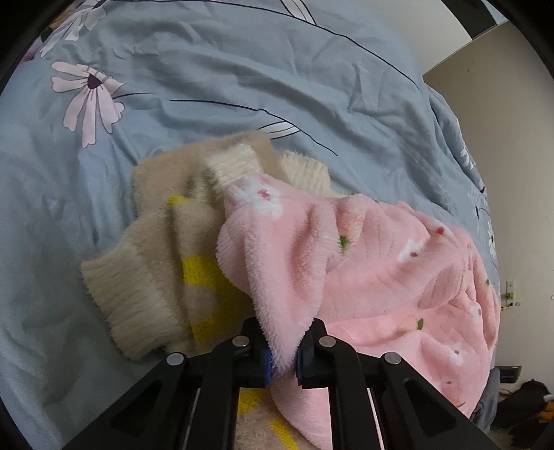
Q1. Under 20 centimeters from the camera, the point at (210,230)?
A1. Yes

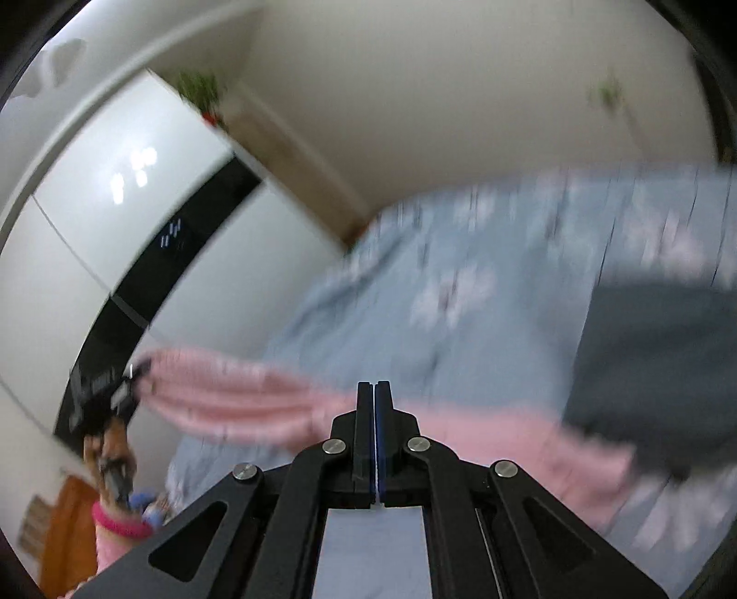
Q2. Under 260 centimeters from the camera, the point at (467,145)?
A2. Yes

